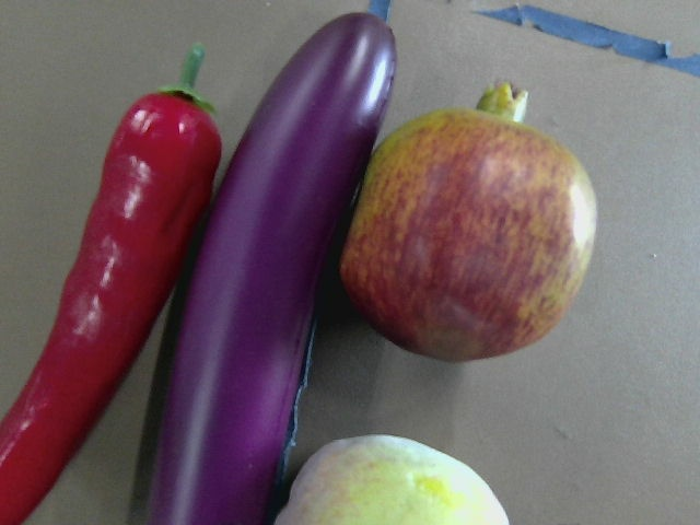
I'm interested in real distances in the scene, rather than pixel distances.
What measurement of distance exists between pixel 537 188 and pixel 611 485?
142 mm

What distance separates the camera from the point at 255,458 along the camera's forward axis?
0.153m

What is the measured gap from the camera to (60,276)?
0.182m

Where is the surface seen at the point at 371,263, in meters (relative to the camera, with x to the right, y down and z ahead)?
(0.006, 0.001, 0.140)

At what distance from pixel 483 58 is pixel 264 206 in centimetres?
11.8

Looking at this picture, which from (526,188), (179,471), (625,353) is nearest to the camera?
(526,188)

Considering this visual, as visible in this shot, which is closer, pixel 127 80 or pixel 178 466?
pixel 178 466

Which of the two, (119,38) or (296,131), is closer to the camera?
(296,131)

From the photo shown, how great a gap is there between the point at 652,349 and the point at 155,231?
0.648ft

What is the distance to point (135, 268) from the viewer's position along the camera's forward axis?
0.159 metres

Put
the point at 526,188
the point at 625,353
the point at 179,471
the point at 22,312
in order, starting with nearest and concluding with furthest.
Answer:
the point at 526,188, the point at 179,471, the point at 22,312, the point at 625,353

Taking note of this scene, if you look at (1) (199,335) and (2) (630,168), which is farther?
(2) (630,168)

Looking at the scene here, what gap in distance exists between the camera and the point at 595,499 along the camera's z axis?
0.201 meters

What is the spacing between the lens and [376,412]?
0.192 metres

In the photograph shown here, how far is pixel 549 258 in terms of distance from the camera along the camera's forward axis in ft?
0.425

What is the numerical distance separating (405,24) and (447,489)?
172mm

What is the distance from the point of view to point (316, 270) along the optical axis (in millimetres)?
160

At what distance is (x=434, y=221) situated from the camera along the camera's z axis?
0.128m

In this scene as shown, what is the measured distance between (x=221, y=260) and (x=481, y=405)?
115 millimetres

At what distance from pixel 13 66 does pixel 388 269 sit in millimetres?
161

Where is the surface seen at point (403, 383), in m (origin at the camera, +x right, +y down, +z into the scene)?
(0.020, 0.047, 0.194)

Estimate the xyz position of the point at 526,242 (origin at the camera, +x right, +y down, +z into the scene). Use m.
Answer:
(0.044, -0.005, 0.128)

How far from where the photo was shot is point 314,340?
0.191 meters
